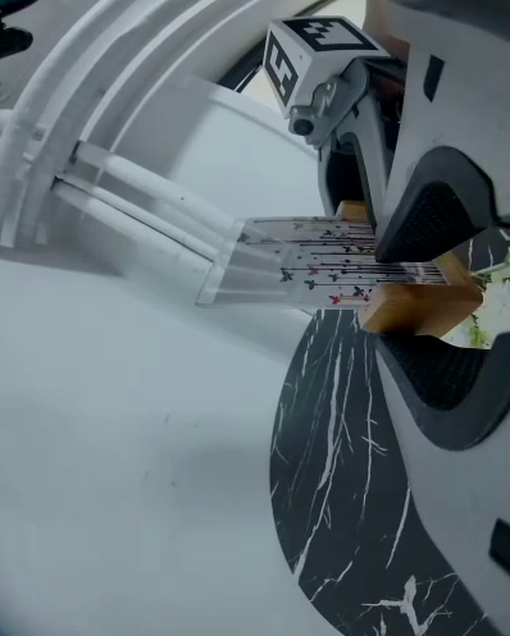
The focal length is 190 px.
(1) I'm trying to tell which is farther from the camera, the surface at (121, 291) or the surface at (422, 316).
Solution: the surface at (121, 291)
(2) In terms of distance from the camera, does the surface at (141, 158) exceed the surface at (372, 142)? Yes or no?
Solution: yes
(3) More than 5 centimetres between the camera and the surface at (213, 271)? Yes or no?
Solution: yes
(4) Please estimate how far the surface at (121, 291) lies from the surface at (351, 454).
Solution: approximately 103.1 centimetres
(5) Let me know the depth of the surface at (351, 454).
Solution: approximately 26.2 centimetres
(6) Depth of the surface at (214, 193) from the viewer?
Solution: approximately 80.6 centimetres
